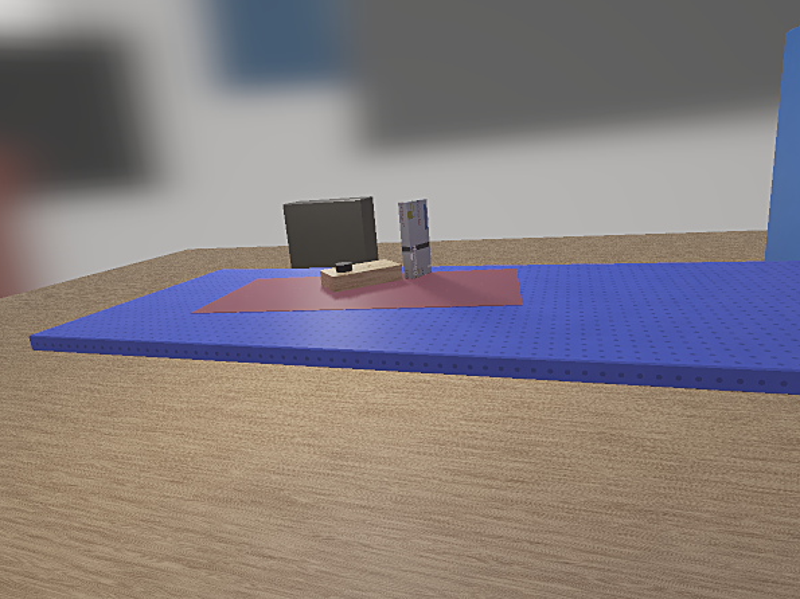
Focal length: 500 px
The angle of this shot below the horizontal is 15°.
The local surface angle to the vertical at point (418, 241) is 0°.
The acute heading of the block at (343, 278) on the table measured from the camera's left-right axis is 26°.
